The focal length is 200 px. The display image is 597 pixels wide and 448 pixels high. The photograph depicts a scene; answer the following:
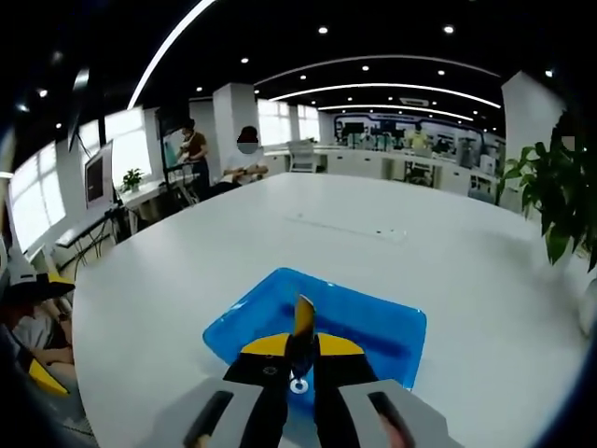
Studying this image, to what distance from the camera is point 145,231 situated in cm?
52.2

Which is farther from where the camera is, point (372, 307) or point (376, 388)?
point (372, 307)

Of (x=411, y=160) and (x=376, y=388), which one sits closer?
(x=376, y=388)

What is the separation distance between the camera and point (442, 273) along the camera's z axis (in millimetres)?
260

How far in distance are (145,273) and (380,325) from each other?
425 mm

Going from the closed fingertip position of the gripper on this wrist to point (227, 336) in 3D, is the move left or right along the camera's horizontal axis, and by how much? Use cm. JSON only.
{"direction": "left", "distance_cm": 7.2}

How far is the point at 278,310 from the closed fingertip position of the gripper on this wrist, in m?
0.10

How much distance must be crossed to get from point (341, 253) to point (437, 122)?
5.84 m

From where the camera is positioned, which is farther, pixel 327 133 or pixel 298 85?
pixel 327 133

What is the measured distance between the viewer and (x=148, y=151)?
3040 millimetres

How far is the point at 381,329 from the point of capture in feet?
0.57

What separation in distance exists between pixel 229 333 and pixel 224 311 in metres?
0.08

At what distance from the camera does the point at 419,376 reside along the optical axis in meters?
0.13

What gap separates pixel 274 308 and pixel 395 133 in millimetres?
5312

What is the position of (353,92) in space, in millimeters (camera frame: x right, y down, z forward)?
(1370, -3829, 4060)

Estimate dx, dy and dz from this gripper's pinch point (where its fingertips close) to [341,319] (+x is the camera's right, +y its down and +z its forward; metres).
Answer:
(0.040, 0.027, 0.072)

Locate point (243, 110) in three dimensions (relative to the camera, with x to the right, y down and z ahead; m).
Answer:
(-1.115, -2.471, 3.149)

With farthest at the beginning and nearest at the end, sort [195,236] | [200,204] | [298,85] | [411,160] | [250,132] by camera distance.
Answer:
[298,85], [411,160], [250,132], [200,204], [195,236]

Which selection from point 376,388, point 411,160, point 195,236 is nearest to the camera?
point 376,388

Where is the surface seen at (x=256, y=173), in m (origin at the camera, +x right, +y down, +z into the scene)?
(-0.479, -0.697, 2.020)

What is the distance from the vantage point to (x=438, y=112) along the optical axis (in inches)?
134.14

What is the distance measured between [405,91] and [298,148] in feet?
10.64

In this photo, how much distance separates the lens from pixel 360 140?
4512 mm

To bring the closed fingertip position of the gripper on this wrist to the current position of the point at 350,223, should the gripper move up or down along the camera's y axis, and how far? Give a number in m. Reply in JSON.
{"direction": "up", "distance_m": 0.094}

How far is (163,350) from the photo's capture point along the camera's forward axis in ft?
0.55

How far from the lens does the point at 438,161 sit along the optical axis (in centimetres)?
175.3

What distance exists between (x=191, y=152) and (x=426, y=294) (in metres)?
2.53
